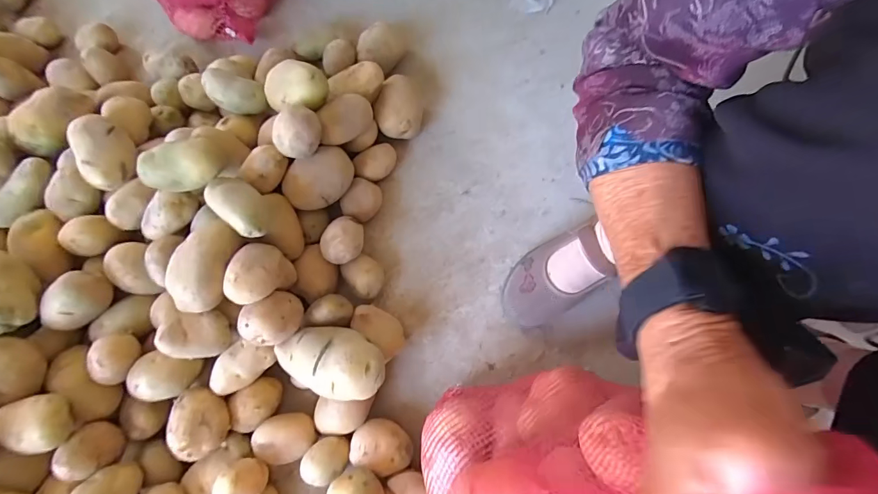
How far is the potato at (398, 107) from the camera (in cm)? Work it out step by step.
Edges: (398, 74), (398, 139)
Physical size ~ 9.9 cm
Apparent size = 139 - 74 = 65 px
Focal length ~ 410 px
Depth = focal length * physical size / apparent size = 410 * 9.9 / 65 = 62.4 cm
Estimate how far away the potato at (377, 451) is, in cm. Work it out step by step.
Edges: (350, 446), (413, 446)
Physical size ~ 8.0 cm
Apparent size = 413 - 350 = 63 px
Depth = focal length * physical size / apparent size = 410 * 8.0 / 63 = 52.1 cm
